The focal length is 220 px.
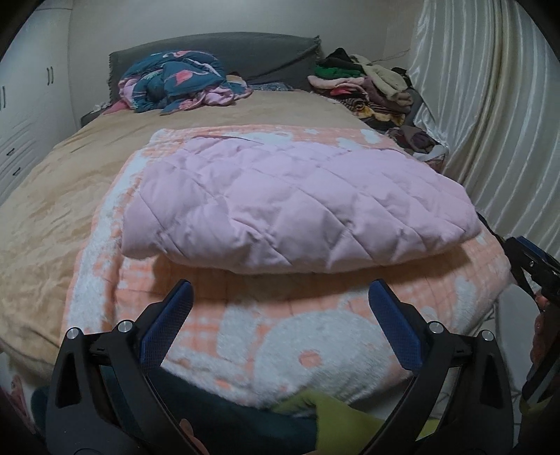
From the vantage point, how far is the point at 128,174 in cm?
44.8

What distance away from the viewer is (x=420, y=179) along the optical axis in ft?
1.076

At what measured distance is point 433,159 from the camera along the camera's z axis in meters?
1.306

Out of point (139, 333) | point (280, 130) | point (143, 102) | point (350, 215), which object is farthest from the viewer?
point (143, 102)

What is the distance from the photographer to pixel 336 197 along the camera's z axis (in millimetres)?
244

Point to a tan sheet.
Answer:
(70, 182)

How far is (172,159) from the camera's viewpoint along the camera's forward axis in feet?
0.898

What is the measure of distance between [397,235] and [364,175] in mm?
101

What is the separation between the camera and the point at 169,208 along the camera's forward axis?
0.189 m

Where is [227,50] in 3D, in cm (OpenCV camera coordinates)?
(-49.0, -163.2, 150.7)

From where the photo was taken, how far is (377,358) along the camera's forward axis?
8.39 inches

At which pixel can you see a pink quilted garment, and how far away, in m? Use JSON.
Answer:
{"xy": [298, 199], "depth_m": 0.232}

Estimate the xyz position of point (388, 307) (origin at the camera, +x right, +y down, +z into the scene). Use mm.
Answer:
(51, 40, 87)

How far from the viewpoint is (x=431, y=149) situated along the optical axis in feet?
4.399

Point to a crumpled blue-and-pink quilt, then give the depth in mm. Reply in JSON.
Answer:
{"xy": [178, 81], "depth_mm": 954}

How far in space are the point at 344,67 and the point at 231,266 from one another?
2.029 meters

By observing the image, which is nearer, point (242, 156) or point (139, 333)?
point (139, 333)

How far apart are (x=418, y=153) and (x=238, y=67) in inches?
69.17

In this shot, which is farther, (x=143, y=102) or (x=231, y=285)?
(x=143, y=102)

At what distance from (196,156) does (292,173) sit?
0.514 ft

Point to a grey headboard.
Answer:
[217, 52]

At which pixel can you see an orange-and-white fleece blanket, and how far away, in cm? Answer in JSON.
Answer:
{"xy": [315, 336], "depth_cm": 22.8}
